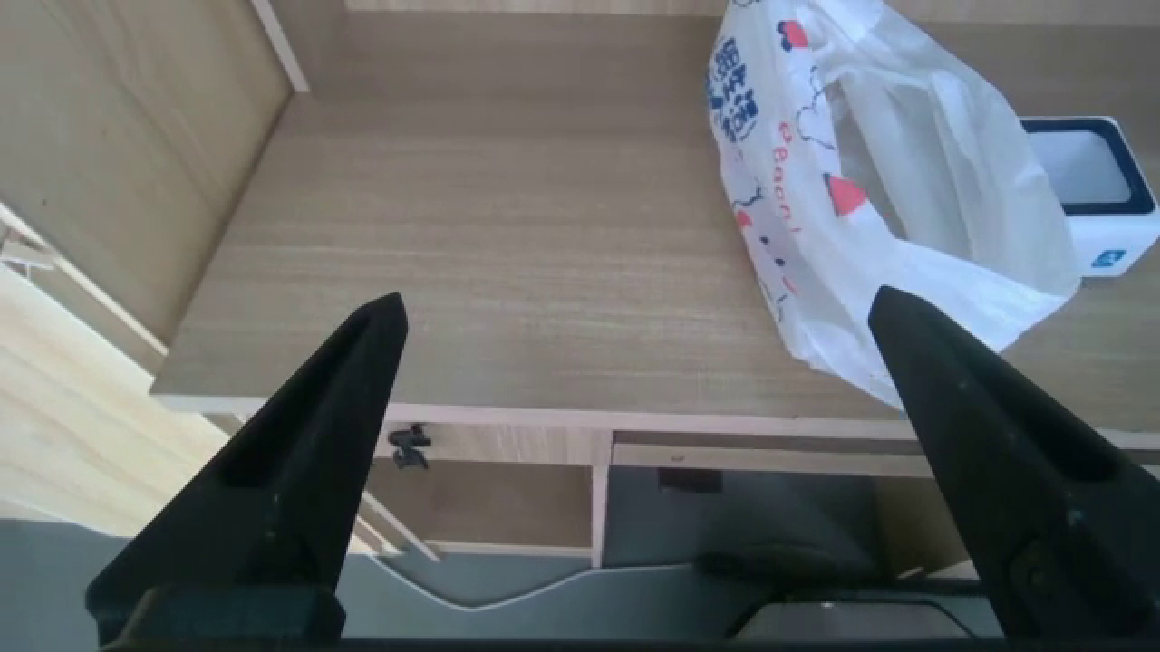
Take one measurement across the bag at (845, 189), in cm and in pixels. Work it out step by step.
Real size: about 19.5 cm
Endpoints: (743, 237), (1011, 112)
Size in the image = sqrt((1011 - 743)^2 + (237 - 112)^2) = 296 px
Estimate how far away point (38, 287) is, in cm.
34.6
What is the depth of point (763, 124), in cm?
39.3
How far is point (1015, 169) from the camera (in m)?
0.377
